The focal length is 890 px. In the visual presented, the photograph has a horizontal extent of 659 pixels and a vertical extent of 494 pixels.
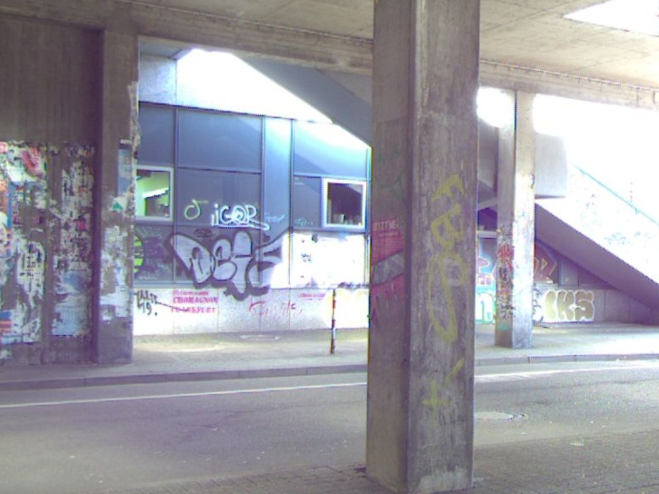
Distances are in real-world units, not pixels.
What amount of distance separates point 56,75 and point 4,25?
0.86 metres

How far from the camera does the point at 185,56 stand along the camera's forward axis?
16.8 m

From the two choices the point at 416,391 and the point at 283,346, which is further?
the point at 283,346

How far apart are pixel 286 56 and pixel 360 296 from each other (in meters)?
9.21

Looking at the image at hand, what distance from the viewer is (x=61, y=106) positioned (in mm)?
12525

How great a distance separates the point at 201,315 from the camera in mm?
17002

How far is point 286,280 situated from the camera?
58.1 feet

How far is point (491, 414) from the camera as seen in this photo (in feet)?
27.5

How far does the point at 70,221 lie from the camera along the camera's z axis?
41.3 ft

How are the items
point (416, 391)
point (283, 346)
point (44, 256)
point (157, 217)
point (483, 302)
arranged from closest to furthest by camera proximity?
point (416, 391), point (44, 256), point (283, 346), point (157, 217), point (483, 302)

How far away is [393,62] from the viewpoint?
5279 mm

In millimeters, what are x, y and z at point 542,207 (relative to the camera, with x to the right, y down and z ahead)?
(4490, -800, 18521)

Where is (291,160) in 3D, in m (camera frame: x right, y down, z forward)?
(-0.72, -1.64, 17.90)

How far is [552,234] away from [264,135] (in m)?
6.96

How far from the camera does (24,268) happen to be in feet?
40.3

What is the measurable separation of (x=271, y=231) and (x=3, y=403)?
8756 mm

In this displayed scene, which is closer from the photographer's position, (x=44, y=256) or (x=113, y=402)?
(x=113, y=402)

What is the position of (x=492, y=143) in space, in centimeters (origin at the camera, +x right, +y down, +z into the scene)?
(298, -180, 1612)

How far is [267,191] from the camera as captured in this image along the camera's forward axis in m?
17.6

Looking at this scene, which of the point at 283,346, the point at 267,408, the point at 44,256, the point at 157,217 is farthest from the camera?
the point at 157,217

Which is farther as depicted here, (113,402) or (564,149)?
(564,149)

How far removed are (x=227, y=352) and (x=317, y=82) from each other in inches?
190

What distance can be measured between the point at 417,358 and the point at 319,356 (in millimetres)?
7855
